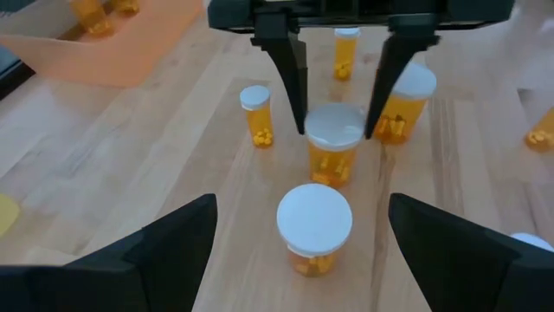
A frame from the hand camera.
The estimated depth of point (x=531, y=166) from the camera is 25.0 cm.
In this image, the depth of point (x=278, y=299) is roughly 20.0 cm.
Point (x=209, y=158) sits 28.5 cm from the camera.
As the crow flies, point (x=278, y=299) to point (x=431, y=260) is 14.5 cm.
The distance separating point (x=281, y=113) and point (x=531, y=166) is roughly 24.1 cm.
